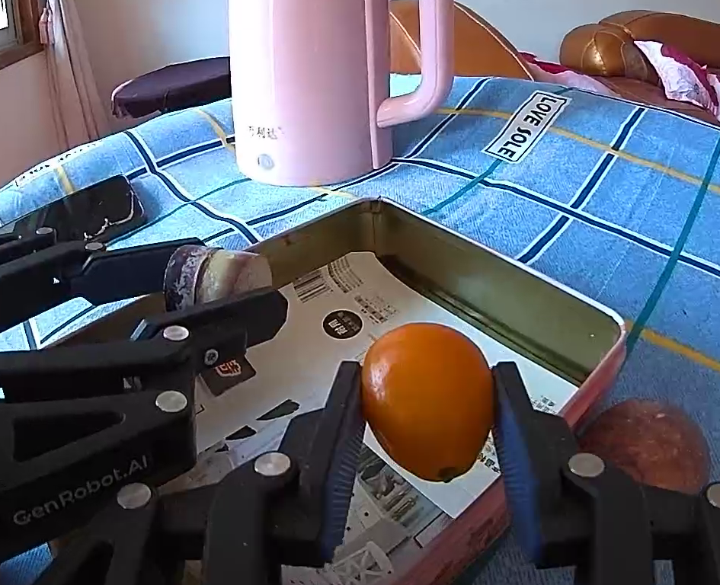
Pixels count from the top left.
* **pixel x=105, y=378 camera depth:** 4 in
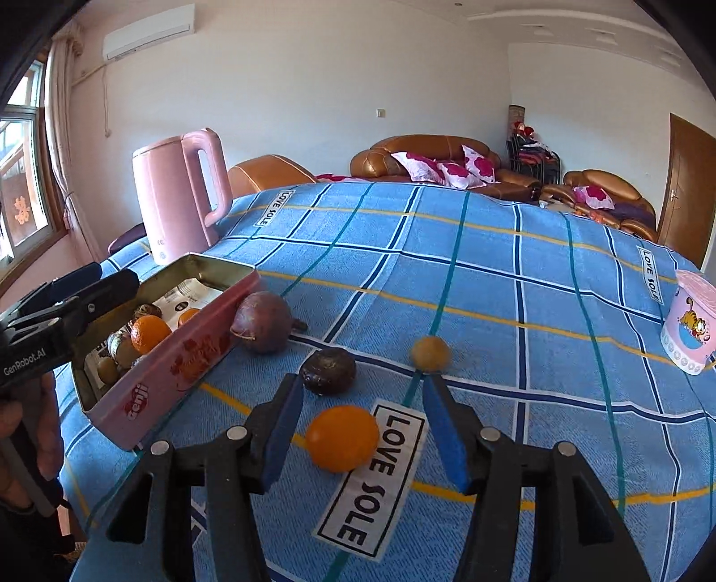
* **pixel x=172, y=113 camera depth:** 53 in
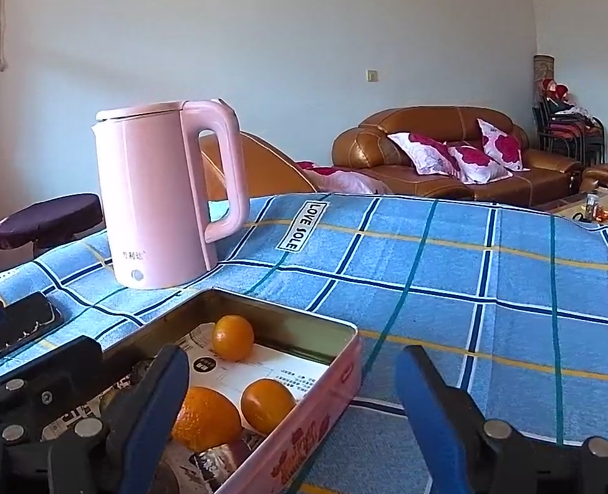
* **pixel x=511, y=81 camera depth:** 131 in
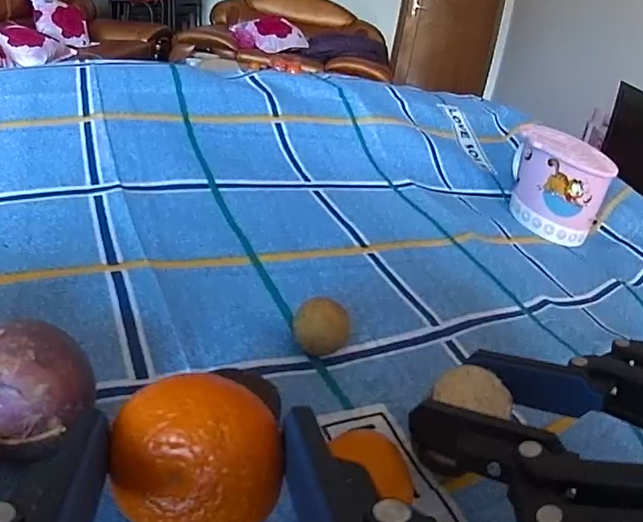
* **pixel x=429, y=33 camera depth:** 154 in
